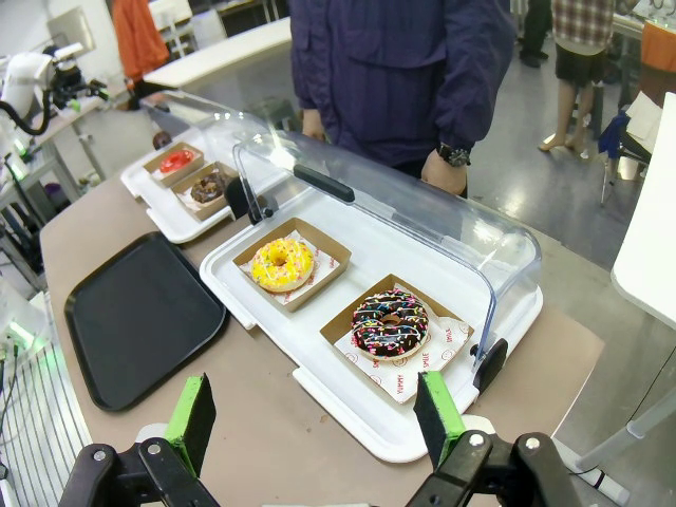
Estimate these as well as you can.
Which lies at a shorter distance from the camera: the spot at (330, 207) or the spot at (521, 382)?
spot at (521, 382)
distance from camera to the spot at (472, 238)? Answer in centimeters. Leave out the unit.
34.9
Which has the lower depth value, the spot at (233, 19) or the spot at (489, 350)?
spot at (489, 350)
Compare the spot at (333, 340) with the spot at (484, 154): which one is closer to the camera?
spot at (333, 340)
